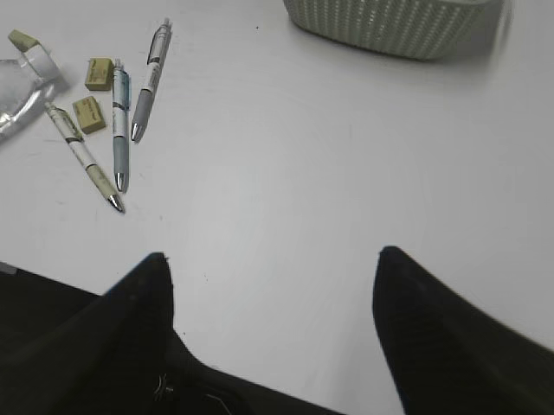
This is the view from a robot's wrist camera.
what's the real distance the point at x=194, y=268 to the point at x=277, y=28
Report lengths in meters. 0.263 meters
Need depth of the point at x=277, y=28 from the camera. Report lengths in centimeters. 44.9 centimeters
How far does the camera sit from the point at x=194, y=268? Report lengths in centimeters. 36.0 centimeters
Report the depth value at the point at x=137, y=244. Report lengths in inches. 14.6 inches
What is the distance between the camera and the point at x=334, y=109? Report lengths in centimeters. 41.1 centimeters
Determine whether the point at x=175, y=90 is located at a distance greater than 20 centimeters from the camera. yes
